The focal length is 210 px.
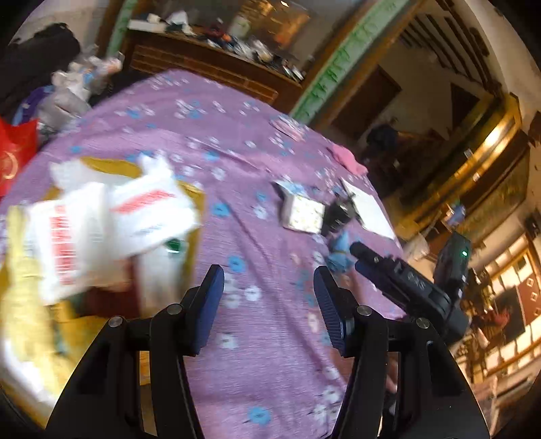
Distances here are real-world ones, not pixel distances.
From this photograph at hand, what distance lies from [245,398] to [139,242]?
0.178 meters

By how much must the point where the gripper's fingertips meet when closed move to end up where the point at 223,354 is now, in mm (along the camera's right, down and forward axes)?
(-45, 100, 46)

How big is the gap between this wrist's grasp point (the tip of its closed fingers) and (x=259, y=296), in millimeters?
125

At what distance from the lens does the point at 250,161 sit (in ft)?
1.208

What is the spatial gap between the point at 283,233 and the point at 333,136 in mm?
3869

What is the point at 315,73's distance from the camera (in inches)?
39.61

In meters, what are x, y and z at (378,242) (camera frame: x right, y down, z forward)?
(0.288, 0.055, 0.488)

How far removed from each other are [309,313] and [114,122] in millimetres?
445

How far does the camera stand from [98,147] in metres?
0.224

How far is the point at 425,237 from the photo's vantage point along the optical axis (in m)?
2.005

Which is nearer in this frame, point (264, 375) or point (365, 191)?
point (264, 375)

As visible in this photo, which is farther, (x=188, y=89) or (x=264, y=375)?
(x=188, y=89)

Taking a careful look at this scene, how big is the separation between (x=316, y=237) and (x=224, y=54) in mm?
1112

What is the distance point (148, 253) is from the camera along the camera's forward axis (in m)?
0.152

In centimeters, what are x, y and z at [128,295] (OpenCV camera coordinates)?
(-10.8, 5.7, 12.9)

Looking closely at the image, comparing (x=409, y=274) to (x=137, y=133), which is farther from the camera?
(x=137, y=133)

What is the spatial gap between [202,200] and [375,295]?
0.355 m

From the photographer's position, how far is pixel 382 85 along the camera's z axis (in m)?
3.046

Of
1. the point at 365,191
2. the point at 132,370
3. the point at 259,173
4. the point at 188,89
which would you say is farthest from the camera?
the point at 365,191

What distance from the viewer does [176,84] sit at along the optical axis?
1.547 feet

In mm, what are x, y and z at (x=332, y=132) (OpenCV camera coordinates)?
(1266, -1753, 3721)

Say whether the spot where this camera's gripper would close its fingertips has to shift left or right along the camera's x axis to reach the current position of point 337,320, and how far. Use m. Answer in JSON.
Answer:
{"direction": "right", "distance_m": 0.029}

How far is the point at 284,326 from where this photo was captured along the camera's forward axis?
0.755 feet

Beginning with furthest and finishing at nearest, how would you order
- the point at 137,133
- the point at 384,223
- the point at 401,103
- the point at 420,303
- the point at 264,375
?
the point at 401,103
the point at 384,223
the point at 137,133
the point at 264,375
the point at 420,303

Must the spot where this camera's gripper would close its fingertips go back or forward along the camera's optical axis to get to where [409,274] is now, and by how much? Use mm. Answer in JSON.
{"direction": "forward", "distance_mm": 26}

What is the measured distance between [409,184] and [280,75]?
6.059 feet

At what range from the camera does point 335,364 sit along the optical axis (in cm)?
22.2
